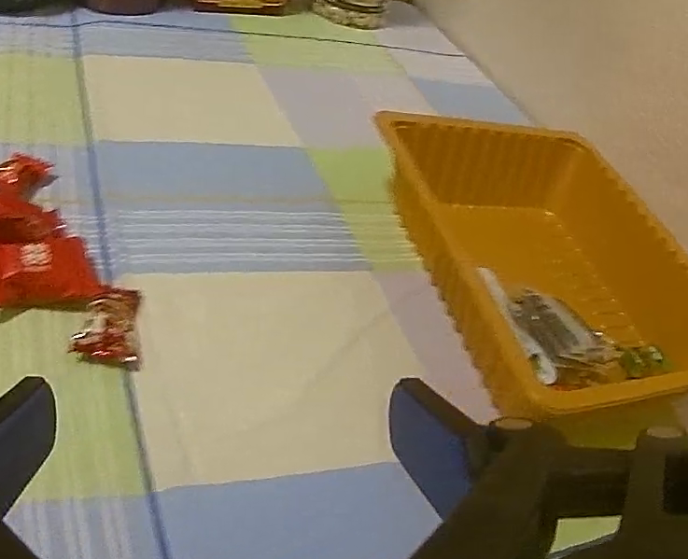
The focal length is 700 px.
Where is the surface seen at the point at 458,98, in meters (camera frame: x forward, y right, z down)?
(0.727, 0.127, -0.190)

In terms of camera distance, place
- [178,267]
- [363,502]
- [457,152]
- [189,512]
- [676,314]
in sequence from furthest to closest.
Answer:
[457,152]
[676,314]
[178,267]
[363,502]
[189,512]

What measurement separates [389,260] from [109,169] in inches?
8.30

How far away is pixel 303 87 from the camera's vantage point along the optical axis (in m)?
0.647

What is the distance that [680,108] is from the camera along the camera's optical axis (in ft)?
1.838

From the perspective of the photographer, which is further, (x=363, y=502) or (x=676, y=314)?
(x=676, y=314)

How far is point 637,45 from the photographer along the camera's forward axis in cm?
59.4

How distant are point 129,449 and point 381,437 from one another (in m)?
0.133

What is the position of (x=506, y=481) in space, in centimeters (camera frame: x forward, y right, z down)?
(8.9, 2.2, 2.7)

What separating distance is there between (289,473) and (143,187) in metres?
0.241

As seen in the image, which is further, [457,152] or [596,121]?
[596,121]

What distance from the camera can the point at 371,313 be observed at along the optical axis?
1.456ft

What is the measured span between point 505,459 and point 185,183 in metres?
0.428

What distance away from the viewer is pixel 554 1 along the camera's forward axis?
0.681 meters

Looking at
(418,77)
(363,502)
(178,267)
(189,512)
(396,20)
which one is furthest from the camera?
(396,20)

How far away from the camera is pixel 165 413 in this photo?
34.5cm

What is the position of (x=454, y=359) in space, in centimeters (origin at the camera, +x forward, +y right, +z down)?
(43.2, 6.9, 5.0)

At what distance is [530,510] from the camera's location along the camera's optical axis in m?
0.082

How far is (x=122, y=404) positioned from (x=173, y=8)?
51.9 centimetres

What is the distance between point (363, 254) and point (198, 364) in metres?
0.157

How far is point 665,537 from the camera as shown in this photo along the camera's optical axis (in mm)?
71

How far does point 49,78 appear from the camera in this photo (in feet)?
1.791

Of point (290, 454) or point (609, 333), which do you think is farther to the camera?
point (609, 333)
